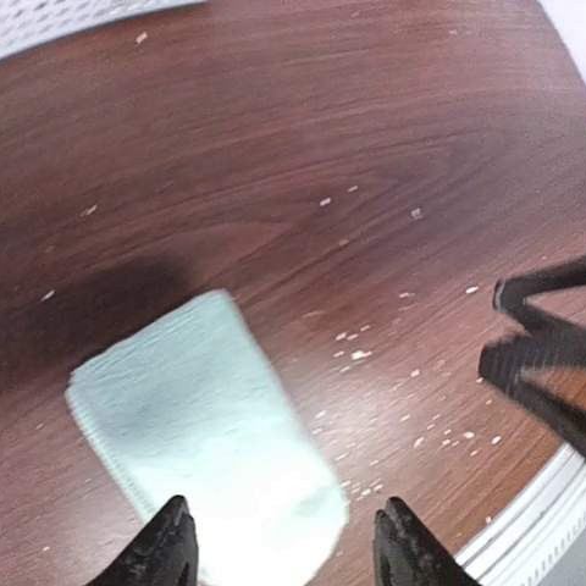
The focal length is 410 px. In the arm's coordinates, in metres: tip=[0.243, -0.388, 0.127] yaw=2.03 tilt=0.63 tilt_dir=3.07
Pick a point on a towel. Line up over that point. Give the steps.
Towel: pixel (182, 409)
Where the gripper would land: (229, 456)
Offset right in the image ≈ -0.018 m
Offset up in the image ≈ 0.019 m
Image right, in the arm's axes = (cos(yaw), sin(yaw)) = (cos(2.03), sin(2.03)) = (-0.443, 0.896)
Image up, in the arm's axes = (-sin(yaw), cos(yaw)) = (-0.896, -0.443)
Move = offset right × image right + offset up × image up = -0.018 × (-0.443, 0.896) + 0.019 × (-0.896, -0.443) = (-0.009, -0.025) m
Goal = tip + move = (0.243, -0.388) + (-0.009, -0.025) = (0.234, -0.413) m
Distance to move = √((-0.009)² + (-0.025)²) = 0.027 m
Lined up to begin with (within 0.02 m)? 0.027 ≥ 0.02, so no
